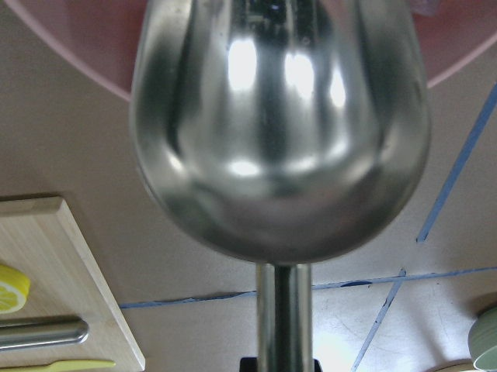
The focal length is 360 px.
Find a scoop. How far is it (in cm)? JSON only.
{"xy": [279, 132], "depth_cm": 9.6}
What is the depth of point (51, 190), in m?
0.285
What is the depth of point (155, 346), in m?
0.493
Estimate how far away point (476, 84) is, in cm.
26.0
